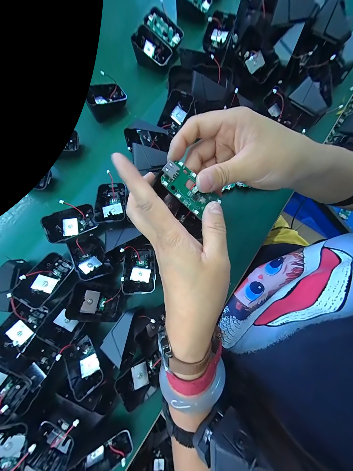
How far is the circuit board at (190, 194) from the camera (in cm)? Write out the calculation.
Edges: (173, 161), (220, 204)
Actual size ≈ 5.8 cm
Size in pixels = sqrt((220 - 173)^2 + (204 - 161)^2) = 64 px
Focal length ≈ 170 px
Distance = focal length * actual size / size in pixels = 170 * 5.8 / 64 = 15.4 cm
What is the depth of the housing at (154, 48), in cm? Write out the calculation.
Edges: (131, 35), (168, 68)
Actual size ≈ 9.0 cm
Size in pixels = sqrt((168 - 131)^2 + (68 - 35)^2) = 50 px
Distance = focal length * actual size / size in pixels = 170 * 9.0 / 50 = 30.6 cm
